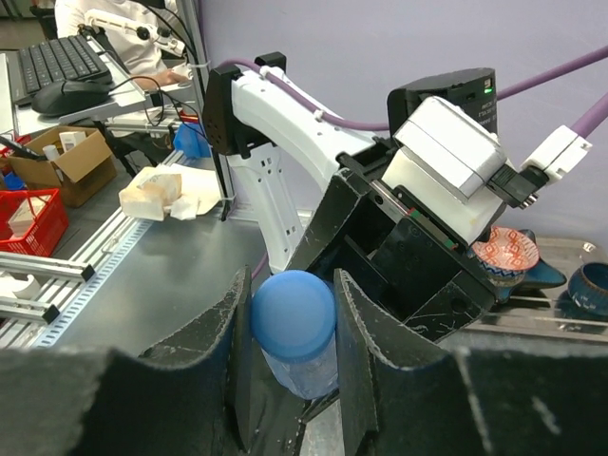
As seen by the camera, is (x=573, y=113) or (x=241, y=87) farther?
(x=573, y=113)

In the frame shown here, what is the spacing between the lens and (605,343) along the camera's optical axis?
1.976 feet

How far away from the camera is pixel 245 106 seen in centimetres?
42.0

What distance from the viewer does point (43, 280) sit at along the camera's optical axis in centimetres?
78.1

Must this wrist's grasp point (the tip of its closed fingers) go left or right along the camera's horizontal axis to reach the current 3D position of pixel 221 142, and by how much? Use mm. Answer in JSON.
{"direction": "left", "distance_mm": 102}

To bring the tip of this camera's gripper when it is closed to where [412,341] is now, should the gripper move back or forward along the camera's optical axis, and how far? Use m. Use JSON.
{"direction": "back", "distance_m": 0.070}

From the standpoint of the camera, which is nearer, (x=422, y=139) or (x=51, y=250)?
(x=422, y=139)

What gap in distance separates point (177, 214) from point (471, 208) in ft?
2.59

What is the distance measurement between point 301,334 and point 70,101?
557 mm

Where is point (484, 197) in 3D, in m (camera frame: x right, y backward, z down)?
(0.082, -0.167, -0.014)

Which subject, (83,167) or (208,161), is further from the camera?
(83,167)

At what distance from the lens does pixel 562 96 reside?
0.62m

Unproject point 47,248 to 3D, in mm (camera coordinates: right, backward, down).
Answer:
(-1386, -1996, 107)

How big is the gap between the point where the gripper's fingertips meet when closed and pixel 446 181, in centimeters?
7.7

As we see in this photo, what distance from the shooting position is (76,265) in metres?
0.78

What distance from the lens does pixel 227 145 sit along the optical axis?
47.3 centimetres

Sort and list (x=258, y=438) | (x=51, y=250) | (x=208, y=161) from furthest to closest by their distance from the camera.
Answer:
1. (x=51, y=250)
2. (x=208, y=161)
3. (x=258, y=438)

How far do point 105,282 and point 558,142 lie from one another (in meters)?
0.82

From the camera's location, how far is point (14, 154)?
219.9 cm

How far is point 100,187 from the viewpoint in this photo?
249.4cm

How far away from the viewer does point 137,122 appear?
1.33m

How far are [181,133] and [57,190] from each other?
4.753ft

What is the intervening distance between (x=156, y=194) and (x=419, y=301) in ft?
2.50

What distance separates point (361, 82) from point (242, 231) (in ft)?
1.37

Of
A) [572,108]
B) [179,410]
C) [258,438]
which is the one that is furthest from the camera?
[572,108]

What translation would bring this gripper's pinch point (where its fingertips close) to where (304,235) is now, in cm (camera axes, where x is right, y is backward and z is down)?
(0.3, -7.2, -1.7)

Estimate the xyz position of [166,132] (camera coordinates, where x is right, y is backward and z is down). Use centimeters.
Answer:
(-47.3, -129.0, -33.5)
